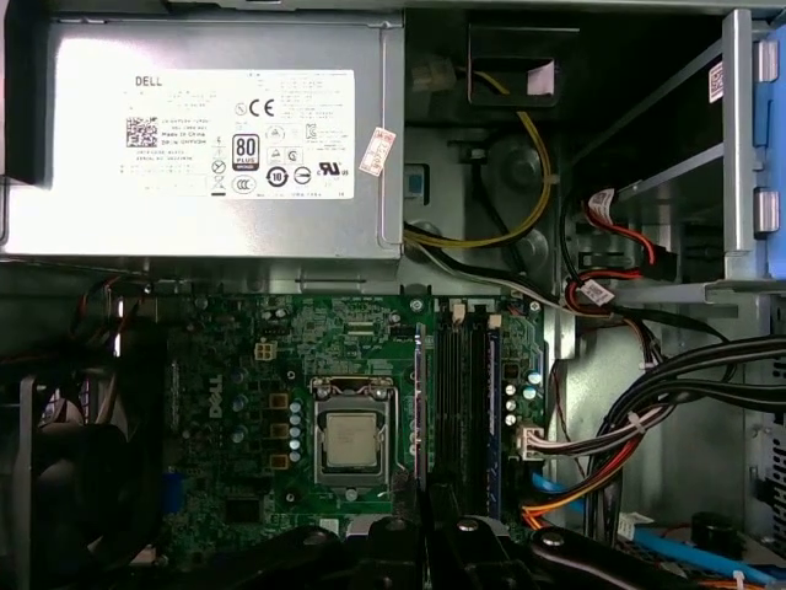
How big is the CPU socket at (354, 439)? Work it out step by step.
True span ~ 6.6 cm
Opposite edges: (354, 376), (354, 487)
Apparent span = 487 - 376 = 111 px
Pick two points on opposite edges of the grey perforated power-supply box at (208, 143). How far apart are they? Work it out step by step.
True span ~ 11.7 cm
Opposite edges: (42, 141), (402, 147)
Apparent span = sqrt((402 - 42)**2 + (147 - 141)**2) = 360 px
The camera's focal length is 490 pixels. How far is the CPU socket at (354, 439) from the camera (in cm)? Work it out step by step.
Distance = focal length * true span / apparent span = 490 * 6.6 / 111 = 29.1 cm
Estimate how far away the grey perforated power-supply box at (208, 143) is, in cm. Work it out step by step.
Distance = focal length * true span / apparent span = 490 * 11.7 / 360 = 15.9 cm
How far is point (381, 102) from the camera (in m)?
0.16
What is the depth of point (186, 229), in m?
0.16
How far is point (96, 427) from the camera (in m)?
0.20
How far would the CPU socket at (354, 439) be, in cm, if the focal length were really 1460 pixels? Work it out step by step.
Distance = focal length * true span / apparent span = 1460 * 6.6 / 111 = 86.8 cm
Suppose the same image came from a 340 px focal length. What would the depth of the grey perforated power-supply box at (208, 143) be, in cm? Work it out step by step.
Distance = focal length * true span / apparent span = 340 * 11.7 / 360 = 11.0 cm
